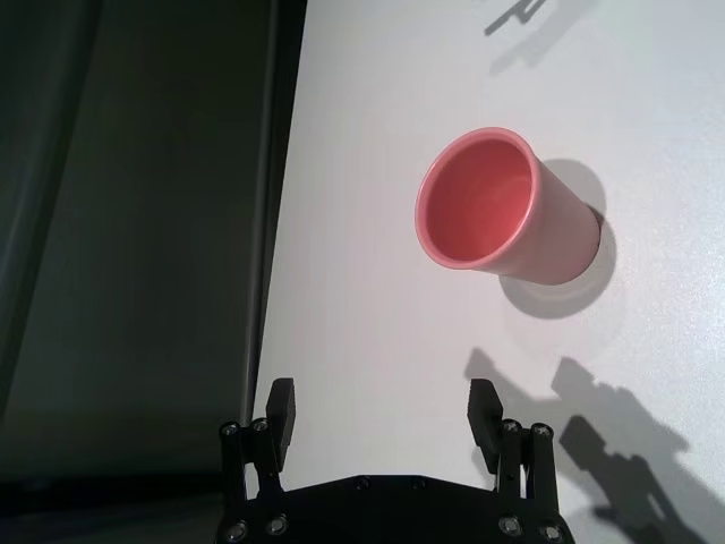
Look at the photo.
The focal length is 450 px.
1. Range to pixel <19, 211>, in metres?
0.562 m
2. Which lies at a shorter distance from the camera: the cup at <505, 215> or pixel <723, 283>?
Pixel <723, 283>
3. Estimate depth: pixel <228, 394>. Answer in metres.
0.898 m
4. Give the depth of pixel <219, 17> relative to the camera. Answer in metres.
1.126 m
